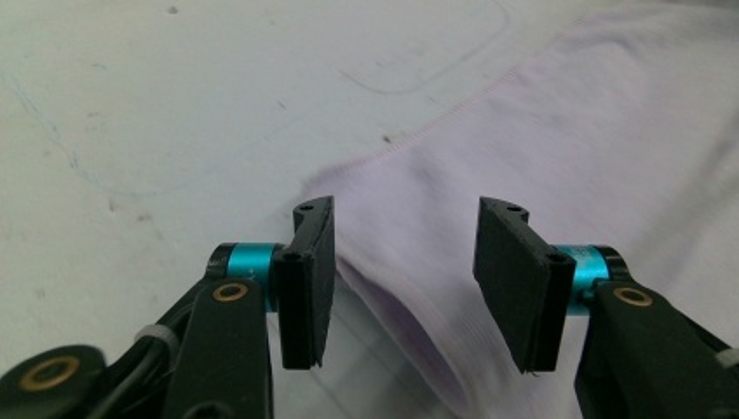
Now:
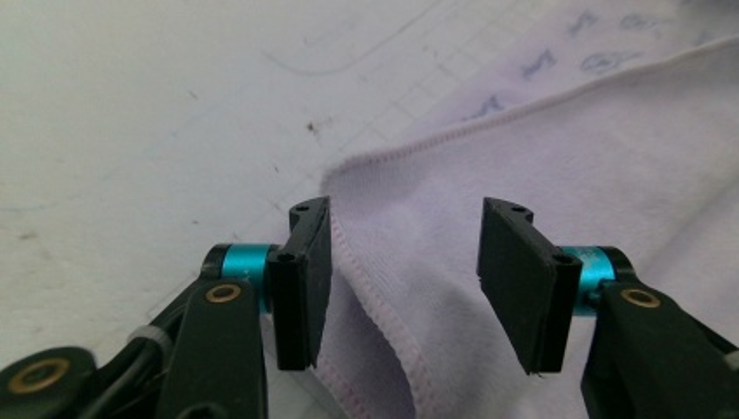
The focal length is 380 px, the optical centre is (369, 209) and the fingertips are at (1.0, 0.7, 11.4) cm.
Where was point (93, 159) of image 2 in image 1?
[197, 155]
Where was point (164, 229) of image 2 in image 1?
[259, 219]
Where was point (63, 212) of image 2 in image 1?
[172, 199]
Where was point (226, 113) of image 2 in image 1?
[311, 123]
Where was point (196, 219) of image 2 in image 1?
[285, 212]
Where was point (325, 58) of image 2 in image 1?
[396, 79]
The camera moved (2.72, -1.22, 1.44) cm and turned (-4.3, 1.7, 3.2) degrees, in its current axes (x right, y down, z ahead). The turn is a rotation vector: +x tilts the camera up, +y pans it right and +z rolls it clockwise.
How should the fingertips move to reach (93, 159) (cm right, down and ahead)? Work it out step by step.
Match in image 1: (197, 155)
Lens distortion: small
With the camera's turn undone = (197, 155) rotated by (4.3, -1.7, -3.2) degrees = (177, 135)
Shift in x = 177 - 93 = 84 px
Pixels from centre = 177 - 369 = -192 px
Depth = (focal length * move right - pixels from centre * move ahead) / shift = (380 * 2.72 - (-192) * 1.44) / 84 = (1033.6 - (-276.48)) / 84 = 1310.08 / 84 = 15.6 cm
Right of the camera ≈ -11.5 cm
Down from the camera ≈ -2.1 cm
From the fingertips = (right, down, depth) - fingertips = (-11.5, -2.1, 15.6) - (1.0, 0.7, 11.4) = (-12.5, -2.8, 4.2) cm
Would closing now pinch that exact spot? no
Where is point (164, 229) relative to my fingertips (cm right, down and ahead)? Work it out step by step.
Match in image 1: (259, 219)
Lens distortion: small
With the camera's turn undone = (259, 219) rotated by (4.3, -1.7, -3.2) degrees = (247, 197)
Shift in x = 247 - 164 = 83 px
Pixels from centre = 247 - 369 = -122 px
Depth = (focal length * move right - pixels from centre * move ahead) / shift = (380 * 2.72 - (-122) * 1.44) / 83 = (1033.6 - (-175.68)) / 83 = 1209.28 / 83 = 14.6 cm
Right of the camera = (x - centre x) * depth / focal length = (164 - 369) * 14.6 / 380 = -7.9 cm
Down from the camera = (y - centre y) * depth / focal length = (229 - 209) * 14.6 / 380 = 0.8 cm
From the fingertips = (right, down, depth) - fingertips = (-7.9, 0.8, 14.6) - (1.0, 0.7, 11.4) = (-8.9, 0.1, 3.2) cm
Would closing now pinch that exact spot? no
